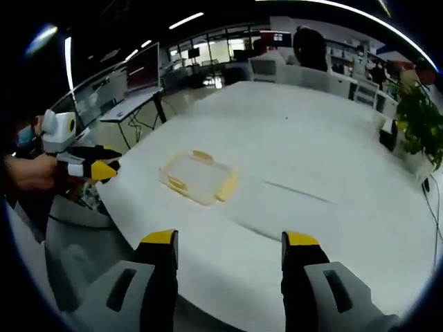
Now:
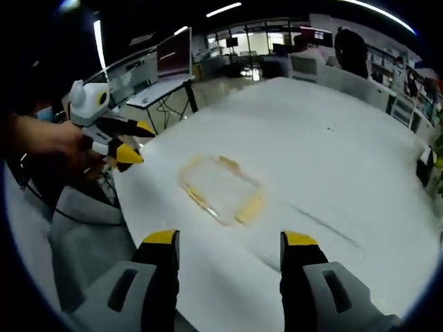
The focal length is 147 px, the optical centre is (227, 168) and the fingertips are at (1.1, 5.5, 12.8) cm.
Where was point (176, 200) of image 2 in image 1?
[159, 194]
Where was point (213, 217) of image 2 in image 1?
[195, 201]
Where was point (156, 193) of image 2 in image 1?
[141, 192]
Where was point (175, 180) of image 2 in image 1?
[156, 178]
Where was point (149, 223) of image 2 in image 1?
[137, 218]
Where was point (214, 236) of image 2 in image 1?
[199, 216]
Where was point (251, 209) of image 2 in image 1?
[228, 189]
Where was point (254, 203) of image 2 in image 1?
[230, 184]
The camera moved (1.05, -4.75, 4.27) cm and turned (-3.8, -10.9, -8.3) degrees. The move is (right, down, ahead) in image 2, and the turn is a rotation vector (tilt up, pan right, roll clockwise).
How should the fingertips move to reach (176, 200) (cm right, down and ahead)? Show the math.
Same point in image 1: (159, 194)
Lens distortion: small
Without the rotation = (159, 194) rotated by (3.8, 10.9, 8.3) degrees = (189, 175)
Parallax in y = 175 - 200 = -25 px
Pixels from centre = 175 - 168 = 7 px
Depth = (focal length * move down - pixels from centre * move ahead) / parallax = (147 * (-4.75) - 7 * 4.27) / (-25) = (-698.25 - 29.89) / (-25) = -728.14 / (-25) = 29.1 cm
Right of the camera ~ -10.8 cm
Down from the camera ~ 6.7 cm
From the fingertips = (right, down, depth) - fingertips = (-10.8, 6.7, 29.1) - (1.1, 5.5, 12.8) = (-11.9, 1.2, 16.3) cm
Between the fingers? no
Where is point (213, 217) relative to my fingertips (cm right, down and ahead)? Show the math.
Same point in image 1: (195, 201)
Lens distortion: small
Without the rotation = (195, 201) rotated by (3.8, 10.9, 8.3) degrees = (220, 187)
Parallax in y = 187 - 217 = -30 px
Pixels from centre = 187 - 168 = 19 px
Depth = (focal length * move down - pixels from centre * move ahead) / parallax = (147 * (-4.75) - 19 * 4.27) / (-30) = (-698.25 - 81.13) / (-30) = -779.38 / (-30) = 26.0 cm
Right of the camera ~ -2.6 cm
Down from the camera ~ 9.1 cm
From the fingertips = (right, down, depth) - fingertips = (-2.6, 9.1, 26.0) - (1.1, 5.5, 12.8) = (-3.7, 3.6, 13.2) cm
Between the fingers? no
